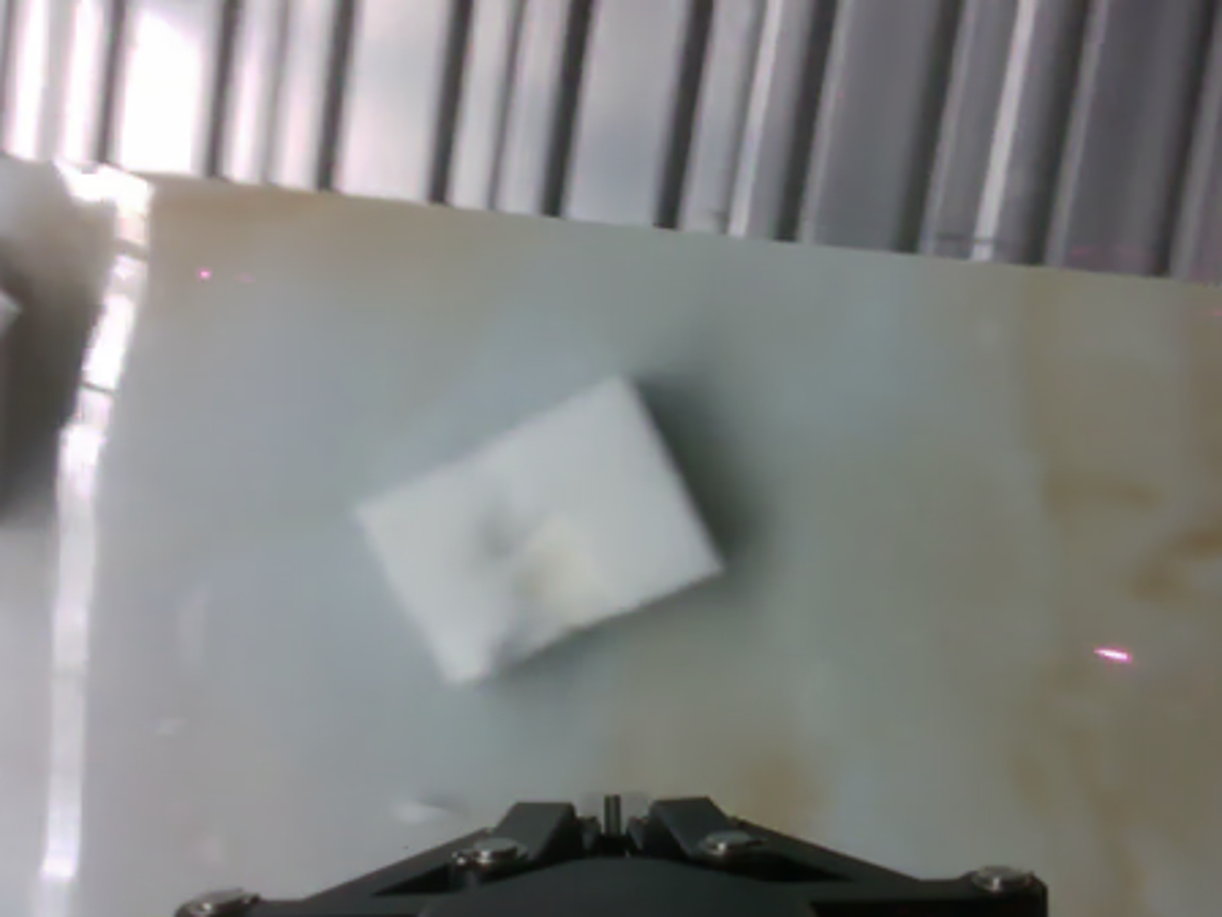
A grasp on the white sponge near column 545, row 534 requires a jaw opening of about 0.07 m.
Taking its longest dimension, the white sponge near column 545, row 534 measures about 0.10 m.
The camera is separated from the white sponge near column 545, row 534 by 0.40 m.
